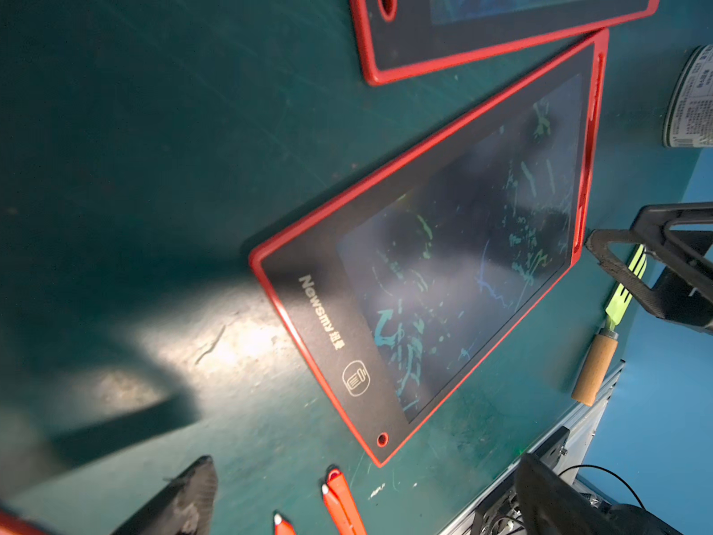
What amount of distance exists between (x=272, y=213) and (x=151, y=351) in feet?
0.172

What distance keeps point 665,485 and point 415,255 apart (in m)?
0.696

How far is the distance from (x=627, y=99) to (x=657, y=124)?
7.6 cm

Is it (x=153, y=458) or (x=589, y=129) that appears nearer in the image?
(x=153, y=458)

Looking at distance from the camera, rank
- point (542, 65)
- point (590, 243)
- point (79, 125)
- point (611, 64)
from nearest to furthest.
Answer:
point (79, 125), point (542, 65), point (611, 64), point (590, 243)

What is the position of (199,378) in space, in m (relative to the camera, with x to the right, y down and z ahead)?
(-0.052, 0.035, 0.099)

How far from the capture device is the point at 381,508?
19.0cm

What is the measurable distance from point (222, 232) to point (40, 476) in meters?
0.081

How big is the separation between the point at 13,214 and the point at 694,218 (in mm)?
276

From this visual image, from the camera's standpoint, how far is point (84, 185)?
0.238 feet

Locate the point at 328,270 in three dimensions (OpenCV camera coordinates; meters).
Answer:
(-0.011, 0.002, 0.113)

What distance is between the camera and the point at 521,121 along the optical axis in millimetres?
149

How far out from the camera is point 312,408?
130 mm

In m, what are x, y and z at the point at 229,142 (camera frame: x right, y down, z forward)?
(-0.035, -0.031, 0.086)

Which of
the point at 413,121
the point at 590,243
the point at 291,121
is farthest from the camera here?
the point at 590,243

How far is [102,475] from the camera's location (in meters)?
0.091

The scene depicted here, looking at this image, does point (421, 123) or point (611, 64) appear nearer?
point (421, 123)

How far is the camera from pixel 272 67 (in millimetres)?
86

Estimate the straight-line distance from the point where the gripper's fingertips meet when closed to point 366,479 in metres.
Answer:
0.098

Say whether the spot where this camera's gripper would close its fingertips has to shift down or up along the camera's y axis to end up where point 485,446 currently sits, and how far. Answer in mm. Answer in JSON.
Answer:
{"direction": "down", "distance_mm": 95}

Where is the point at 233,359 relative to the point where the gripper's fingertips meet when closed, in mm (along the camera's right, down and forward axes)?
(-46, -27, 13)

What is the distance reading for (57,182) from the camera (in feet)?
0.230

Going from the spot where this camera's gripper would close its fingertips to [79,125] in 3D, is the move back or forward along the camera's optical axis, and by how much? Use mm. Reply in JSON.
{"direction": "back", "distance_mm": 21}

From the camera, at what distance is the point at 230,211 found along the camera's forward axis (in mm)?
91

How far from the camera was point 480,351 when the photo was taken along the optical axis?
19.5 cm

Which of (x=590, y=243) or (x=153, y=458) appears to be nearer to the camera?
(x=153, y=458)
